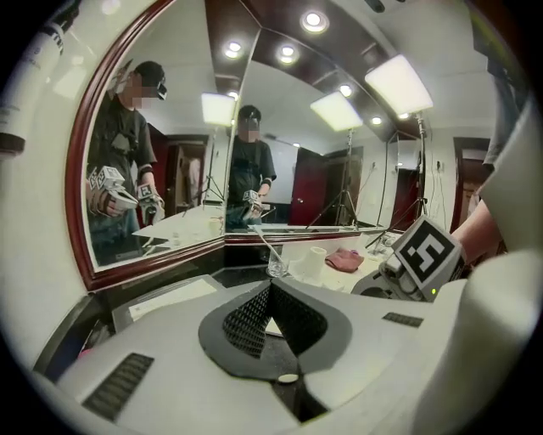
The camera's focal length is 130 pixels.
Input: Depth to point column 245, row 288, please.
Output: 9.1 cm
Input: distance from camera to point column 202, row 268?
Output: 35.0 cm
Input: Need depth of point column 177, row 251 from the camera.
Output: 27.6 cm
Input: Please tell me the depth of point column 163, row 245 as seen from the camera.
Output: 24.4 cm
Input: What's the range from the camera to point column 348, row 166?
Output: 104.8 cm
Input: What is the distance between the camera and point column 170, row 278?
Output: 25.6 cm
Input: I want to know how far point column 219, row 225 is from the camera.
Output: 39.8 cm
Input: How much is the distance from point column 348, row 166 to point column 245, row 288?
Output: 132.7 cm
